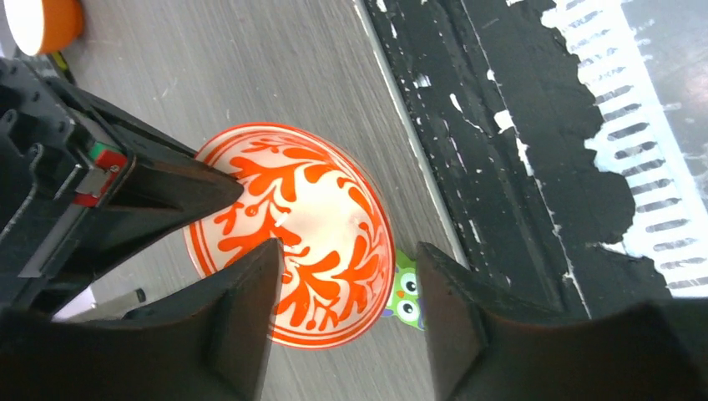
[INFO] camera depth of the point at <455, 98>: 24 cm
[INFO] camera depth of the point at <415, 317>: 27 cm
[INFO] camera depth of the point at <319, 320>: 19 cm
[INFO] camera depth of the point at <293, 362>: 39 cm
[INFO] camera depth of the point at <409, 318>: 28 cm
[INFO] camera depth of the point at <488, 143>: 24 cm
